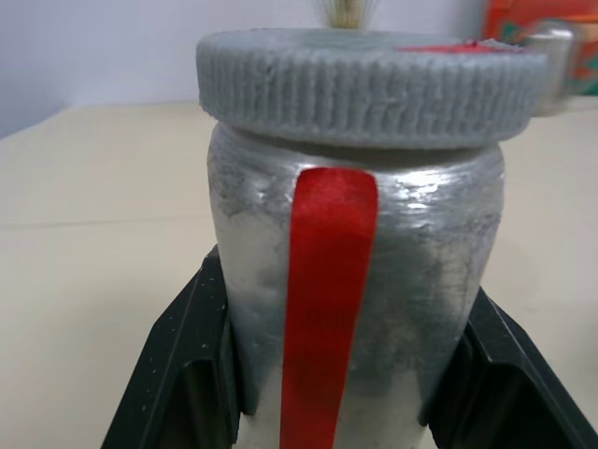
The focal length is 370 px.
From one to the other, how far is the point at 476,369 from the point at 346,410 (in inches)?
0.89

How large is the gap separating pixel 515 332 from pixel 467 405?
15 millimetres

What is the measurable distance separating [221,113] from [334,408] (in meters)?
0.052

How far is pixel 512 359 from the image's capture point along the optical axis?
0.188ft

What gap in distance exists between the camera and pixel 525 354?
58mm

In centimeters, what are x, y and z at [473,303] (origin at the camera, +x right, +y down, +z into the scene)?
(3.0, 1.3, 6.1)

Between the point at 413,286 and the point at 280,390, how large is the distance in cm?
2.9

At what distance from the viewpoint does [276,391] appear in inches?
2.47

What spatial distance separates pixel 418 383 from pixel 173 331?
0.139 feet

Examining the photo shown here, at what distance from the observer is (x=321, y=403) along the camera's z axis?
6.1 centimetres

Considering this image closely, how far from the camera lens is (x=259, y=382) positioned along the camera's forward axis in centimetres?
6.4

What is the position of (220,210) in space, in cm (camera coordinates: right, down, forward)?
(-1.2, -0.2, 5.9)

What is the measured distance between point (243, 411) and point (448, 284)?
0.045 m

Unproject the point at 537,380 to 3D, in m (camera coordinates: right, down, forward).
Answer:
(0.037, 0.024, 0.056)

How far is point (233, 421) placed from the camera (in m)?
0.065

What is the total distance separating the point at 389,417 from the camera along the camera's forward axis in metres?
0.064

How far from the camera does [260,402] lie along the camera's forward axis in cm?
6.6

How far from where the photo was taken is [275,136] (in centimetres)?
5.5
